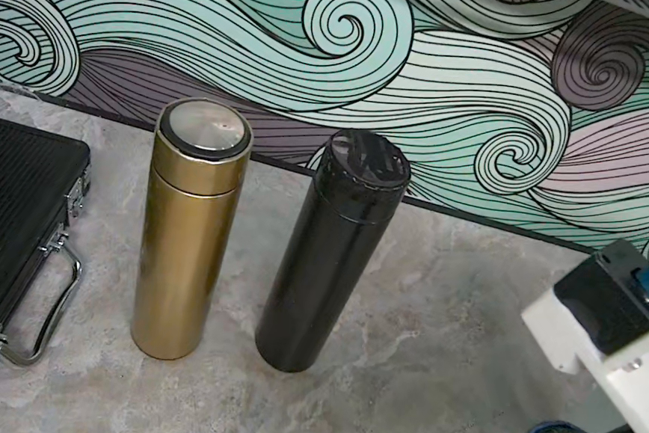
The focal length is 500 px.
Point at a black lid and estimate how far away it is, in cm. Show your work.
Position in the image: (363, 177)
Opposite edges: (349, 219), (376, 134)
Size in the image = sqrt((376 - 349)**2 + (219 - 134)**2) = 89 px
Physical size ~ 6.3 cm
Distance = focal length * physical size / size in the image = 500 * 6.3 / 89 = 35.4 cm
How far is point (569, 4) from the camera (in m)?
0.579
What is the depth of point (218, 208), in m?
0.337
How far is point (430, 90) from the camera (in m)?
0.652
